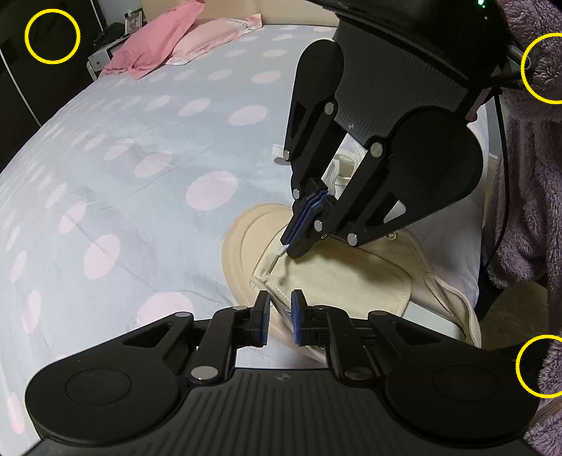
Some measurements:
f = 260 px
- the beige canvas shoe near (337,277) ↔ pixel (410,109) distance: 13.6 cm
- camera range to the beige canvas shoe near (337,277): 18.6 cm
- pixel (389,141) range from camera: 8.5 cm
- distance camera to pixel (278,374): 5.9 cm
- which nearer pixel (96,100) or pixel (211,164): pixel (211,164)
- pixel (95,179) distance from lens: 40.6 cm
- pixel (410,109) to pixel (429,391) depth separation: 2.4 cm
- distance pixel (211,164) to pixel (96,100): 85.8 cm
